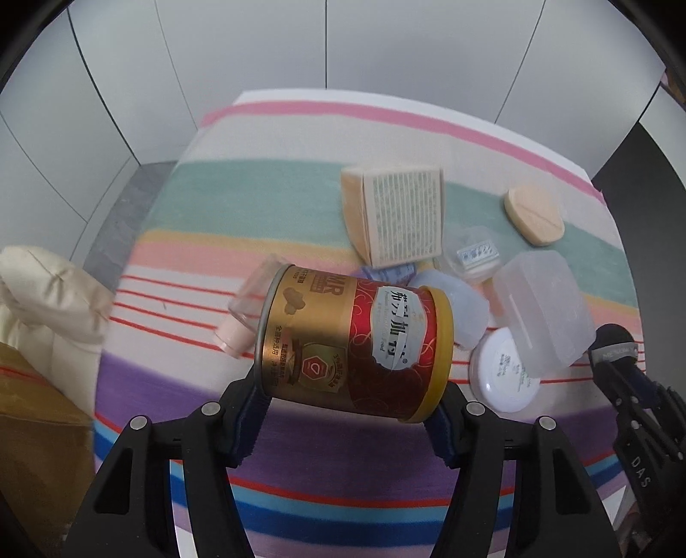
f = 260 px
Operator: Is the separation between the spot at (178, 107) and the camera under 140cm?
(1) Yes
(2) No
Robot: (1) Yes
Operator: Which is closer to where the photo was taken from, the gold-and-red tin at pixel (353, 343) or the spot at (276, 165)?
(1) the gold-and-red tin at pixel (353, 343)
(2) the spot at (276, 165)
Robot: (1) the gold-and-red tin at pixel (353, 343)
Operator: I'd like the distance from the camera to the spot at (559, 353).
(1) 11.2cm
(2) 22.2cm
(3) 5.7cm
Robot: (1) 11.2cm
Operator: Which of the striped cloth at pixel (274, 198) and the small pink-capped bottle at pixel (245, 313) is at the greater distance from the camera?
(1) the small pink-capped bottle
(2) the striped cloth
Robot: (2) the striped cloth
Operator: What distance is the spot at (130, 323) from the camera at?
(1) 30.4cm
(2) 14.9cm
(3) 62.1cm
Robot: (2) 14.9cm
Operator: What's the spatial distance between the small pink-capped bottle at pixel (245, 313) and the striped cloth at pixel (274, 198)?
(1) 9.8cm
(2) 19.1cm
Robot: (1) 9.8cm
